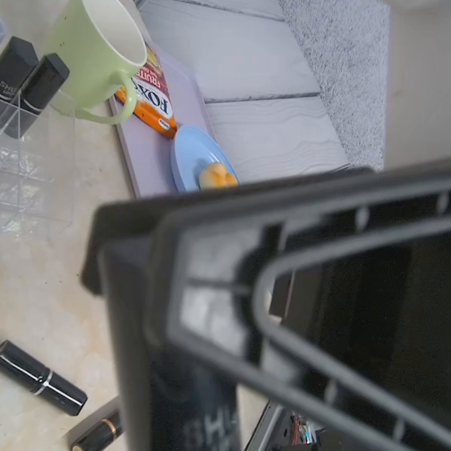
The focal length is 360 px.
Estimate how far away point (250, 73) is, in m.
0.665
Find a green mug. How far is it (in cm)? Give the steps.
Pixel: (93, 37)
Endpoints: (45, 40), (144, 61)
Apparent size = sqrt((144 - 45)^2 + (61 - 40)^2) = 101 px
Real size ≈ 9.8 cm
Depth = focal length * real size / apparent size = 360 * 9.8 / 101 = 34.9 cm
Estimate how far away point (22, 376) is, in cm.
25.5
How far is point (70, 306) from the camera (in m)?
0.324
